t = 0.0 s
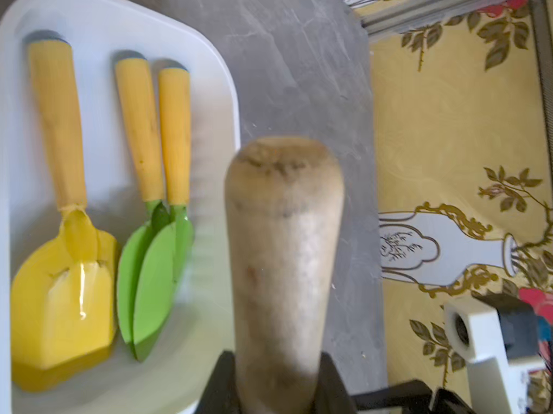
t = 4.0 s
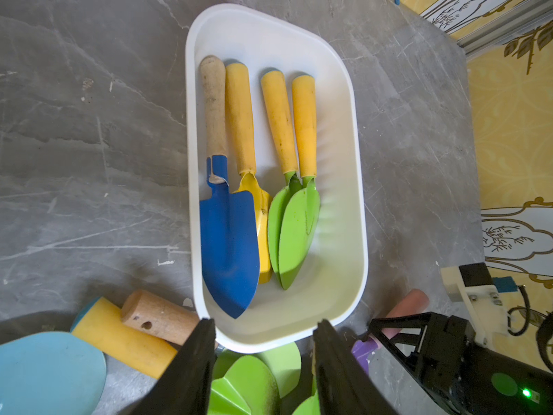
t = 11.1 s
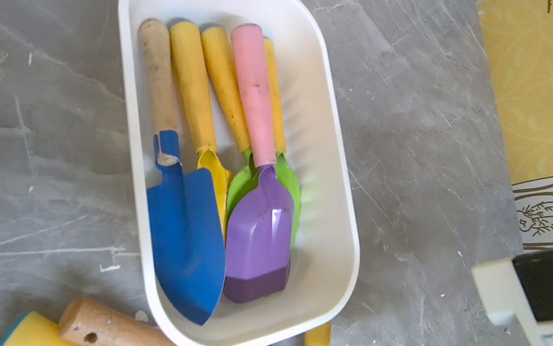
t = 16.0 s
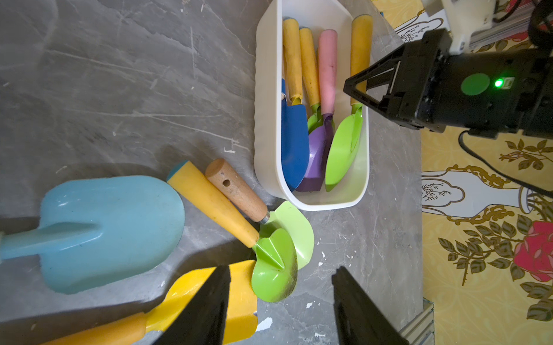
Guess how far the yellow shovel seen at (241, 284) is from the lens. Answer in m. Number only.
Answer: 0.20
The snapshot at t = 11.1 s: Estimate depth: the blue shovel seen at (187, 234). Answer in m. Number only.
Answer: 0.21
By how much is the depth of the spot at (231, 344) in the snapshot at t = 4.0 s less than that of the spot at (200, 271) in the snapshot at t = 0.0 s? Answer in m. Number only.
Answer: 0.16
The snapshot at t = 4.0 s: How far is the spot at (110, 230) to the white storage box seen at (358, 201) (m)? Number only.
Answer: 0.22
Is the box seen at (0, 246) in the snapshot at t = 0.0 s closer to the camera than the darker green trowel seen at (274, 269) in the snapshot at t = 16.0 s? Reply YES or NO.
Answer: YES
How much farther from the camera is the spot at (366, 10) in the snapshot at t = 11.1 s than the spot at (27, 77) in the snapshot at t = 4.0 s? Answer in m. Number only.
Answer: 0.29
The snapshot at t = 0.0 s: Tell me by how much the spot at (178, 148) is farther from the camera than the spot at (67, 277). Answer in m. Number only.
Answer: 0.06
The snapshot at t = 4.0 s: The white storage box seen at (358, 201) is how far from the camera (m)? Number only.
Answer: 0.23
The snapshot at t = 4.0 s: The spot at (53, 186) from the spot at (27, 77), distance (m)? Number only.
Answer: 0.08
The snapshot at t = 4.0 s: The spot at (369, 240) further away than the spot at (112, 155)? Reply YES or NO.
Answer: YES
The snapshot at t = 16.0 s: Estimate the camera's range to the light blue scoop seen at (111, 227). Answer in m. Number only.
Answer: 0.15
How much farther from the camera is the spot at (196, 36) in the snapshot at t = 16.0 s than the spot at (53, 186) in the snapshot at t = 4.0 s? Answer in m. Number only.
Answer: 0.04
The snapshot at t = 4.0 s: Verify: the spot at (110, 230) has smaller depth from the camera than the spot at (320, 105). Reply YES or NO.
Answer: YES
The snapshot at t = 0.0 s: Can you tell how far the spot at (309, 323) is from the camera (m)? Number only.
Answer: 0.07
